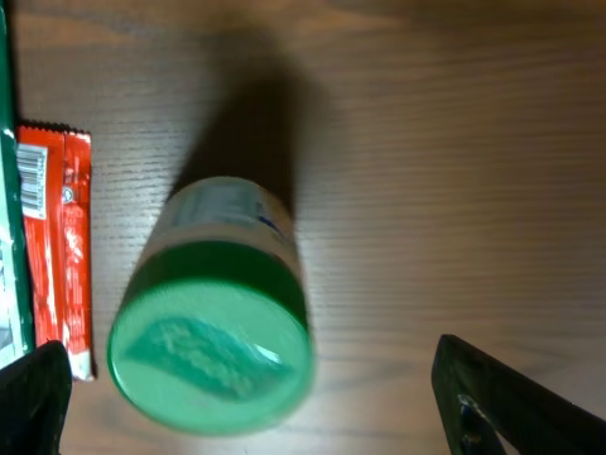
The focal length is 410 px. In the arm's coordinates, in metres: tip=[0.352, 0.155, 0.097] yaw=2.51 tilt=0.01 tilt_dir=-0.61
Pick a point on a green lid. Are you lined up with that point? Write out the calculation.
Green lid: at (211, 355)
Spot straight below the gripper: (246, 309)
Error right in the image ≈ -0.010 m
Error up in the image ≈ -0.016 m
Image right, in the arm's axes = (cos(yaw), sin(yaw)) = (cos(2.51), sin(2.51)) = (-0.807, 0.590)
Image up, in the arm's axes = (-sin(yaw), cos(yaw)) = (-0.590, -0.807)
Move = error right × image right + error up × image up = -0.010 × (-0.807, 0.590) + (-0.016) × (-0.590, -0.807) = (0.018, 0.007) m
New position = tip + move = (0.352, 0.155) + (0.018, 0.007) = (0.370, 0.162) m
Length of the move = √(0.018² + 0.007²) = 0.019 m
Lined up (within 0.02 m)? 0.019 < 0.02, so yes
